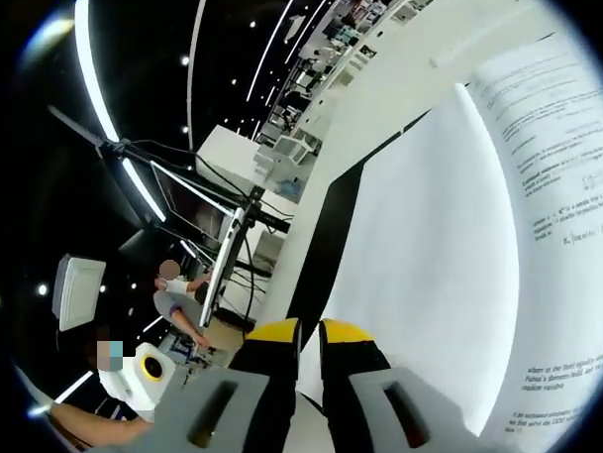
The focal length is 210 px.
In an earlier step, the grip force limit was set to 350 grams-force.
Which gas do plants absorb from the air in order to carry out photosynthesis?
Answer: Carbon dioxide
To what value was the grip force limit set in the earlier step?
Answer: 350 grams-force
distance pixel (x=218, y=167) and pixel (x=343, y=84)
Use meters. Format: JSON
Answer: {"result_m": 2.99}
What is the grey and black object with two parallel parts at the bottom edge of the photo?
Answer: It is a gripper with two fingers.
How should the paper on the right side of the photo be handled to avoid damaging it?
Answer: It should be held lightly near its edge and moved slowly so that it does not crease or tear.
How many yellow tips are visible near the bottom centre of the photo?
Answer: Two yellow tips
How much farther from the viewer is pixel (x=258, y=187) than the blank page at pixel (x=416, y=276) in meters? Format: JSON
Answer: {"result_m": 4.06}
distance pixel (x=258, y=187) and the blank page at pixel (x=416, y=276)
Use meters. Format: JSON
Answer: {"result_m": 4.25}
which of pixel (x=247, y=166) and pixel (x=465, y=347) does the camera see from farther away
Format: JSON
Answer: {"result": "pixel (x=247, y=166)"}
